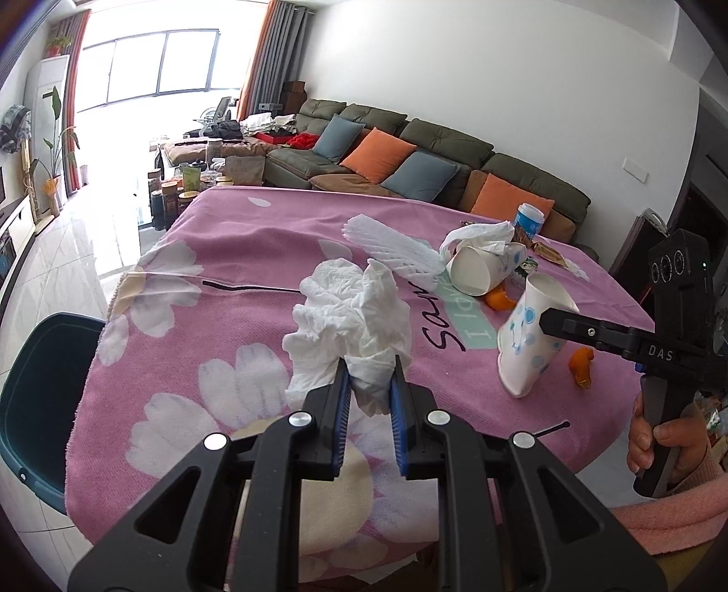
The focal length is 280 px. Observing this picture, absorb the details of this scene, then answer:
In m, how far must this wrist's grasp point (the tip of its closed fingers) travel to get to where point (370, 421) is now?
0.040

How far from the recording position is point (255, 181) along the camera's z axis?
3.182 feet

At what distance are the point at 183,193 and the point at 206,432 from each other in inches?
41.11

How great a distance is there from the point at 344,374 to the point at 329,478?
0.160 feet

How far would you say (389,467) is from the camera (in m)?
0.126

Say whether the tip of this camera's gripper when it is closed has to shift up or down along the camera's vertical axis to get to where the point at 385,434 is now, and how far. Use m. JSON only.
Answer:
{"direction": "down", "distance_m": 0.043}

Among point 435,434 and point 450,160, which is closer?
point 435,434

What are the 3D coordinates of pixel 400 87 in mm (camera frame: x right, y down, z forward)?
(273, -1758, 1907)

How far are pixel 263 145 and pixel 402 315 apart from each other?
2.426 metres

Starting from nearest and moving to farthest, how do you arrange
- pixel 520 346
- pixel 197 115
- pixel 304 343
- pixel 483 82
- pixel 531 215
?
pixel 304 343 < pixel 520 346 < pixel 531 215 < pixel 483 82 < pixel 197 115

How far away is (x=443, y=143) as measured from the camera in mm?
1649

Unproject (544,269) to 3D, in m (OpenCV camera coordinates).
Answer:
(0.316, -0.043, 0.428)

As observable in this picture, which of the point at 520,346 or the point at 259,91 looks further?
the point at 259,91

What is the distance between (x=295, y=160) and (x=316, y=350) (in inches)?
80.52

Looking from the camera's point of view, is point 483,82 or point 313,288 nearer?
point 313,288

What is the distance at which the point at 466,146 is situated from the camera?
1.564 m

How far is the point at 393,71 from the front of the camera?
1891 millimetres

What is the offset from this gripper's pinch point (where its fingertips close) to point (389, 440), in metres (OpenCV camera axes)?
(0.012, 0.046, 0.009)

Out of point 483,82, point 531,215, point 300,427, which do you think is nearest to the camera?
point 300,427

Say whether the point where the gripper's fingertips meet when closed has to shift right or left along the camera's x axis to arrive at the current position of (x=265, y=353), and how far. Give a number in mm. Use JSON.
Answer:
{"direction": "left", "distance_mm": 63}

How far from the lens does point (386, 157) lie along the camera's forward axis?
1.739m

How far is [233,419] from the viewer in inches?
4.86

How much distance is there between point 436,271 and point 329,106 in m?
2.704

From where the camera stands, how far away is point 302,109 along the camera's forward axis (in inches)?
98.14

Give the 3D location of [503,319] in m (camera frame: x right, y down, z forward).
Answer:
(0.139, 0.027, 0.262)

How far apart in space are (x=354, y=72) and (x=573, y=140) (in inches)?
85.23

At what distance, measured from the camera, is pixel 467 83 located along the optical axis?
4.973ft
